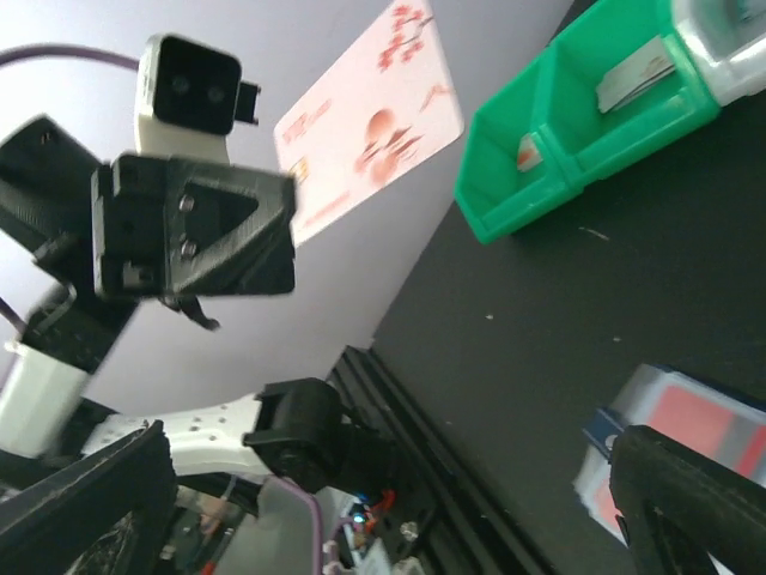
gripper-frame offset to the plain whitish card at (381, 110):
Left by 3 millimeters / up by 58 millimeters / forward by 85 millimeters
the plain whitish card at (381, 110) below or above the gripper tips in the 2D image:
Above
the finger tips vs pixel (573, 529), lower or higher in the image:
Higher
